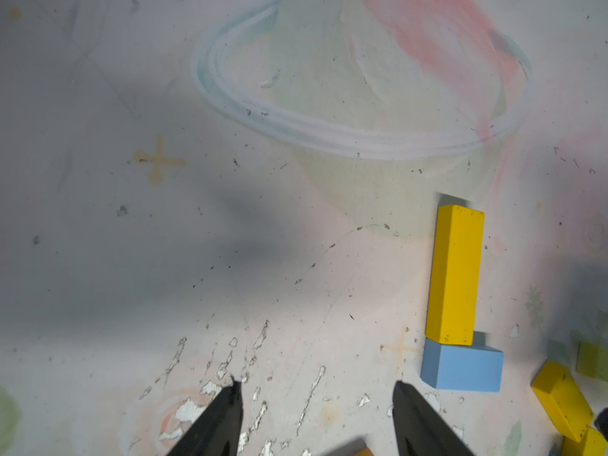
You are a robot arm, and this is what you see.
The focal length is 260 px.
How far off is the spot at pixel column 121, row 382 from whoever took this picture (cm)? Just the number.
13.0
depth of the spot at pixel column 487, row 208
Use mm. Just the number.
198
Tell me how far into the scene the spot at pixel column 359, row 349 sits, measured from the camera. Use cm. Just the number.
16.3
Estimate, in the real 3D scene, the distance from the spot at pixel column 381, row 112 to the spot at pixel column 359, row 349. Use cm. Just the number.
15.0
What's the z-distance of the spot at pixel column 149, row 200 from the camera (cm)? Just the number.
13.9
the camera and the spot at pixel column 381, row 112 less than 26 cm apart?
yes
